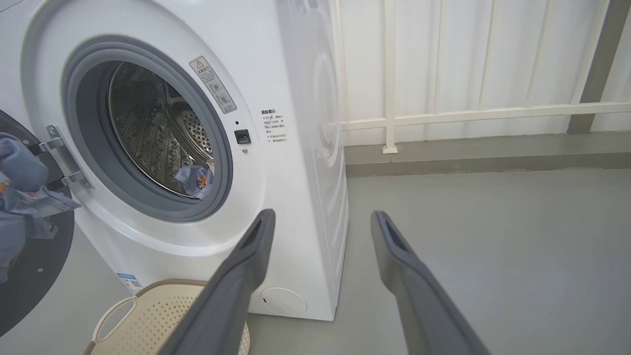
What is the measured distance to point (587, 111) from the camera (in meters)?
0.96

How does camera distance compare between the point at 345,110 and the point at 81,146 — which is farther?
the point at 345,110

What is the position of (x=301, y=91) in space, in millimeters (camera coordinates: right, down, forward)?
(-21, -123, 351)

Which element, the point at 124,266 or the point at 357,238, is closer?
the point at 124,266

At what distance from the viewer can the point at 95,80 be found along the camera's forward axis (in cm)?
42.0

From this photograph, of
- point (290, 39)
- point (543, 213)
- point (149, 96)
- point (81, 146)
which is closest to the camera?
point (290, 39)

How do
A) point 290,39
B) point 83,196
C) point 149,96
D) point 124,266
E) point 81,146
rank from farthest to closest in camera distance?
point 149,96 > point 124,266 > point 83,196 > point 81,146 > point 290,39

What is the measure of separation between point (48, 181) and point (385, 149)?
3.667ft

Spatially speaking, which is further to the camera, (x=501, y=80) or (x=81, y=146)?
(x=501, y=80)

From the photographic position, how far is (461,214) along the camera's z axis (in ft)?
2.70

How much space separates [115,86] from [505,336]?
3.091 ft

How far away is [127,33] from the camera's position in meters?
0.33

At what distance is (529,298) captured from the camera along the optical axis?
1.732ft

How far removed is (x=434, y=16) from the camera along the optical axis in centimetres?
92.1

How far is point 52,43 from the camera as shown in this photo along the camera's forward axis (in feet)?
1.17

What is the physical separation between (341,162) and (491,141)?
2.875 feet

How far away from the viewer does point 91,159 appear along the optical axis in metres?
0.47

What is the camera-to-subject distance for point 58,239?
1.473ft

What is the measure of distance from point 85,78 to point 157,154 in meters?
0.31

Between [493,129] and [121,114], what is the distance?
1.43m

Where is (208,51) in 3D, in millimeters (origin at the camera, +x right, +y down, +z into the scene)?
(-145, -169, 320)

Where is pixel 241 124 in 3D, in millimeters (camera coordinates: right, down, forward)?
(-114, -79, 369)

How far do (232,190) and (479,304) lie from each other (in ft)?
1.95
